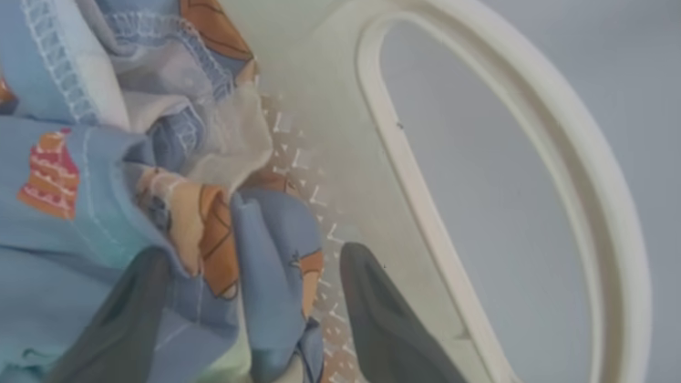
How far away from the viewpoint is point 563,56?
18.50 inches

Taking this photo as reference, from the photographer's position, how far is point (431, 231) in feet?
0.368

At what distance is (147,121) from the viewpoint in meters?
0.110

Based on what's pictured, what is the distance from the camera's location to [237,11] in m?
0.121

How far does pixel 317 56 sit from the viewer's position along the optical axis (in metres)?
0.116

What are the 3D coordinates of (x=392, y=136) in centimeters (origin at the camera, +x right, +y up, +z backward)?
(1.2, 1.3, -11.3)

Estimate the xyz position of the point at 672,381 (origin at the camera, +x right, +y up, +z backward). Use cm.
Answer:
(26.3, -15.2, -38.2)

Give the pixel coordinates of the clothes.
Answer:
(39, 224)

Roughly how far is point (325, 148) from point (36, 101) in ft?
0.253

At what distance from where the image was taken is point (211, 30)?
0.121m

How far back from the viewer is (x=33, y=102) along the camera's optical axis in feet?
0.334

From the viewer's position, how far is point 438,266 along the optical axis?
0.366ft
